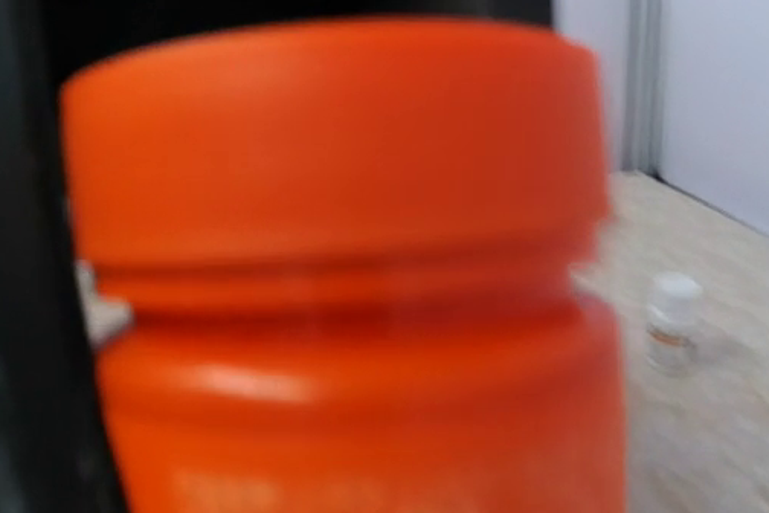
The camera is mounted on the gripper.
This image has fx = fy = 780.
Operator: If only the right half of the picture were blacked out, would the small white-capped bottle at (676, 292) be mostly blacked out too?
Robot: Yes.
Operator: If you average the pixel positions of the small white-capped bottle at (676, 292) and the orange bottle at (360, 387), is the result to the left or right of the orange bottle at (360, 387)?
Robot: Right.
Operator: If a horizontal line sweeps up the photo from its bottom edge, which would it touch first, the small white-capped bottle at (676, 292) or the orange bottle at (360, 387)?
Robot: The orange bottle.
Operator: Pulled directly away from the camera, would the orange bottle at (360, 387) lead the way ahead of the small white-capped bottle at (676, 292)?
Robot: No.
